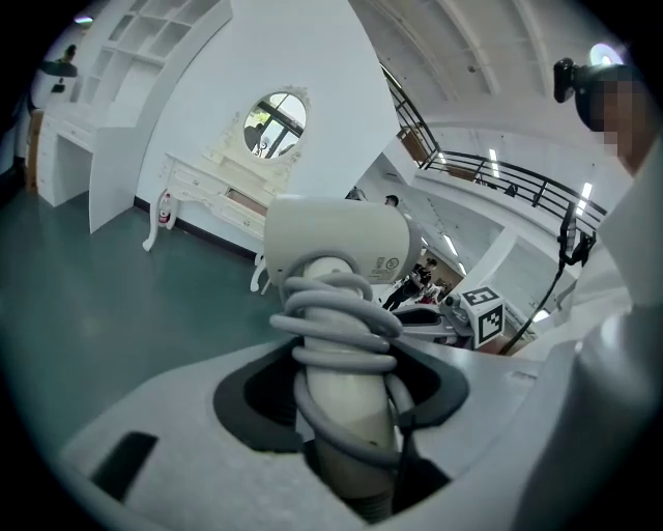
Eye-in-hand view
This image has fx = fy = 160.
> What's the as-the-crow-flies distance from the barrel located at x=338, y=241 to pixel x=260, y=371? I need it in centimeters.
9.9 cm.
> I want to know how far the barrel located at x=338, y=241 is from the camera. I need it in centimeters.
11.9 cm.
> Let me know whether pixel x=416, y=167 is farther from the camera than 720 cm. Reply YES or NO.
NO.
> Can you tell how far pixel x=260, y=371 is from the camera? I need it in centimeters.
6.6 cm.
